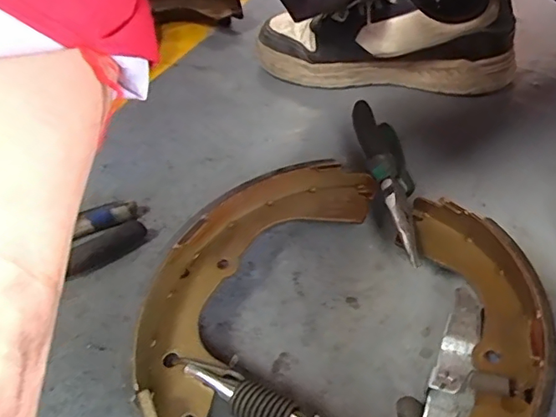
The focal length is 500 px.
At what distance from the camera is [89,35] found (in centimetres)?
18.7

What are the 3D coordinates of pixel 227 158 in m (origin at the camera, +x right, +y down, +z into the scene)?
(-0.047, -0.048, 0.484)

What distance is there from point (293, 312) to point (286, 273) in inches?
1.36

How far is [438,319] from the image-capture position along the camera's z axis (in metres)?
0.34

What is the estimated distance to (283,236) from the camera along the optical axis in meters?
0.41

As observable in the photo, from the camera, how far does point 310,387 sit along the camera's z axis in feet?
1.07

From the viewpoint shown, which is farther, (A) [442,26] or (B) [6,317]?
(A) [442,26]

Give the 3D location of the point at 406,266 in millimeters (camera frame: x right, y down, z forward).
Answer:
(100, 45, 377)

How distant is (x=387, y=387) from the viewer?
12.57 inches

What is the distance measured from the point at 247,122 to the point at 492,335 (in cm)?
33.8

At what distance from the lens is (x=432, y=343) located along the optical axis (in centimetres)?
33.1

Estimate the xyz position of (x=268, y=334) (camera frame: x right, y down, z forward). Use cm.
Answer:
(-0.6, 9.0, 35.7)

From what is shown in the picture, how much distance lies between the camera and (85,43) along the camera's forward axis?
0.611 feet

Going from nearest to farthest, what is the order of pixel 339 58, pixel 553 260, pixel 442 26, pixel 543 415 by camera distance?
1. pixel 543 415
2. pixel 553 260
3. pixel 442 26
4. pixel 339 58

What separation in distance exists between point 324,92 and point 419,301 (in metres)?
0.28

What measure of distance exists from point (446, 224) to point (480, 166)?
11.4cm

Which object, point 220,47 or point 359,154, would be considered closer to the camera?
point 359,154

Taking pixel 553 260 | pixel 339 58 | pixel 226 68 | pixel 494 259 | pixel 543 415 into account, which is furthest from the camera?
pixel 226 68

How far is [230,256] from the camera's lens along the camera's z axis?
0.37 meters

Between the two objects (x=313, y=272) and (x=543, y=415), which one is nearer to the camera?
(x=543, y=415)

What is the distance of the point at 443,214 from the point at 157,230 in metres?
0.24

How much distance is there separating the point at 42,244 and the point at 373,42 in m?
0.41

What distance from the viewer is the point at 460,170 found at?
1.443ft
